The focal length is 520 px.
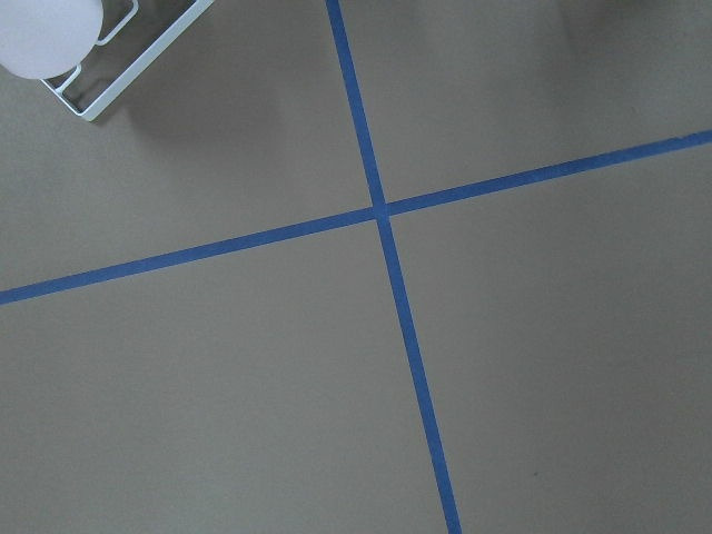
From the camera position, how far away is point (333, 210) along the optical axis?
0.394 metres

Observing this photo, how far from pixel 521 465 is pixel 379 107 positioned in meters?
0.290

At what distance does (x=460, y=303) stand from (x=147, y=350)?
0.240 meters

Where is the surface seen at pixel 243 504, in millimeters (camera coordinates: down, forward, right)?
(176, 389, -85)

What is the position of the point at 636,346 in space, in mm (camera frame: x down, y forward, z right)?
(57, 386, 209)

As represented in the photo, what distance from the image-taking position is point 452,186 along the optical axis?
393 millimetres

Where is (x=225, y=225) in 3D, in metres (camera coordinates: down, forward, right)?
(-0.034, 0.396, -0.100)

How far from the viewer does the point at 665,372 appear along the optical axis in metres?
0.385

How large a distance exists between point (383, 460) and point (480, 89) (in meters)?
0.290

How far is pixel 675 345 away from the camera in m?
0.385

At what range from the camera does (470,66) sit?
395 millimetres

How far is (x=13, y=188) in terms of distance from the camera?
400mm

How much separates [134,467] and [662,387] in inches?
15.79

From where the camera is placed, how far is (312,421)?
1.278 feet

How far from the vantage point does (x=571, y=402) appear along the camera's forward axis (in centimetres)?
38.6

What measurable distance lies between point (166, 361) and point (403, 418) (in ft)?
0.606

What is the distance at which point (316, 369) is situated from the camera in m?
0.391

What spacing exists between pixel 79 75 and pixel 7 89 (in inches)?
2.35
